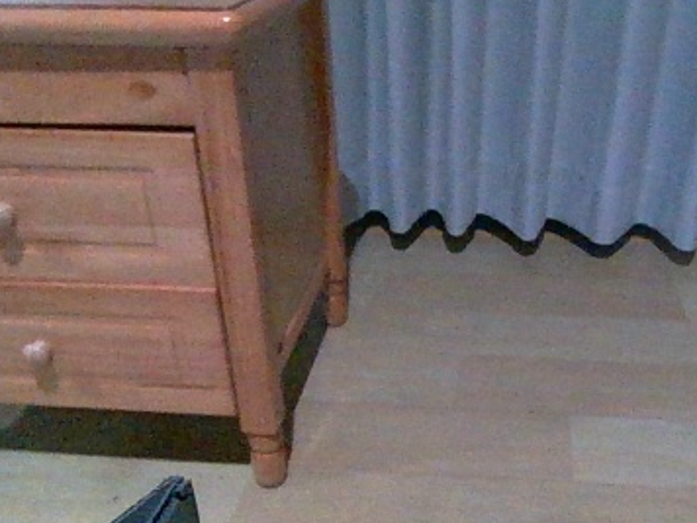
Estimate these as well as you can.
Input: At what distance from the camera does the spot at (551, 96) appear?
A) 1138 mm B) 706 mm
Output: A
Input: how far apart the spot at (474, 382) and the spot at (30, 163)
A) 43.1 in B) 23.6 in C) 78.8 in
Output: B
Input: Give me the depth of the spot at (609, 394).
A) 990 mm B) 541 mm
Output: A
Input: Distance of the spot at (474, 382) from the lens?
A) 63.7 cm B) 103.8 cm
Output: B
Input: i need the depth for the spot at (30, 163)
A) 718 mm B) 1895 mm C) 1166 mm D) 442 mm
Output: A
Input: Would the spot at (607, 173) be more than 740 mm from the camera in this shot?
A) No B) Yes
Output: B
